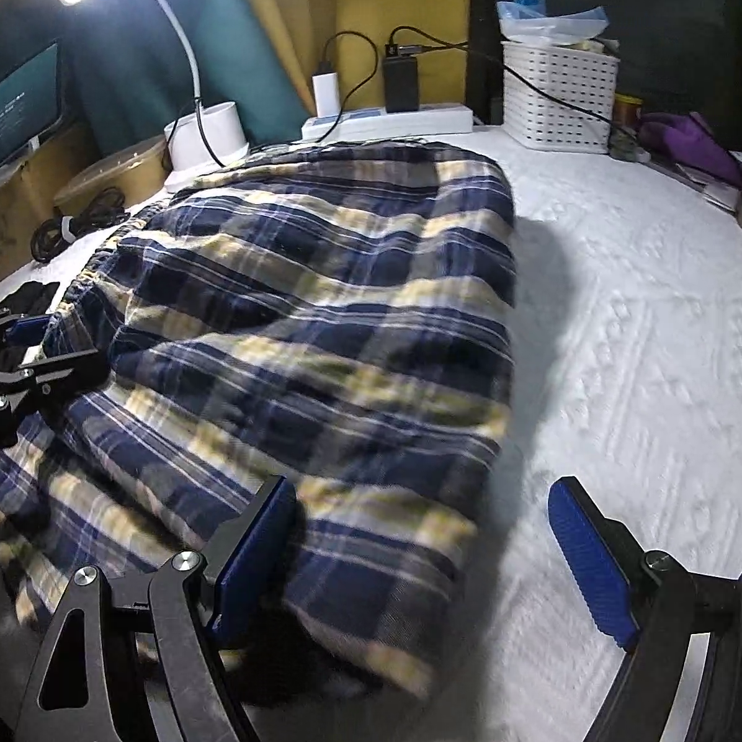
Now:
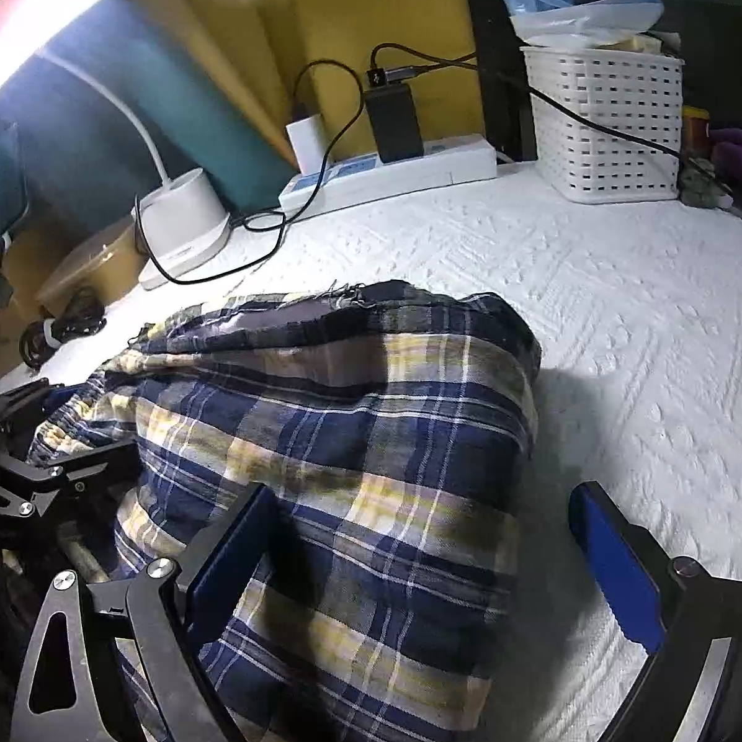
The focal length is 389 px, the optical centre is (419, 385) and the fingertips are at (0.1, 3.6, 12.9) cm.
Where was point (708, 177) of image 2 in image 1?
[632, 140]
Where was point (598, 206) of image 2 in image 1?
[547, 152]
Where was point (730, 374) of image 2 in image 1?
[635, 232]
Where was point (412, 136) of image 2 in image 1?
[413, 95]
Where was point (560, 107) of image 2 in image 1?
[525, 81]
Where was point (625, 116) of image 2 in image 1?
[570, 92]
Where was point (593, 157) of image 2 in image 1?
[545, 118]
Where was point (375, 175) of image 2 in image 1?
[381, 120]
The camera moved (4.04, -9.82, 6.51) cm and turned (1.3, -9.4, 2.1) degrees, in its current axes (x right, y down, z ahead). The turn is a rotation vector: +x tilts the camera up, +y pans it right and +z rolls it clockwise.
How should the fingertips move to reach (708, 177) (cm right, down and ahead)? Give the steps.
In image 1: (632, 140)
Lens distortion: too large to triangulate
Estimated depth ≈ 17.3 cm
Right of the camera ≈ 19.1 cm
Down from the camera ≈ -13.7 cm
Offset = (right, down, depth) - fingertips = (19.1, -13.7, 17.3) - (0.1, 3.6, 12.9) = (19.0, -17.3, 4.4) cm
Would the fingertips close on that exact spot? no
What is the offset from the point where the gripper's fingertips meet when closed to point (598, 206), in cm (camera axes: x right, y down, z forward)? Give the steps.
In image 1: (547, 152)
Lens distortion: too large to triangulate
Estimated depth ≈ 22.1 cm
Right of the camera ≈ 12.1 cm
Down from the camera ≈ -12.1 cm
Offset = (right, down, depth) - fingertips = (12.1, -12.1, 22.1) - (0.1, 3.6, 12.9) = (12.0, -15.7, 9.2) cm
Would the fingertips close on that exact spot? no
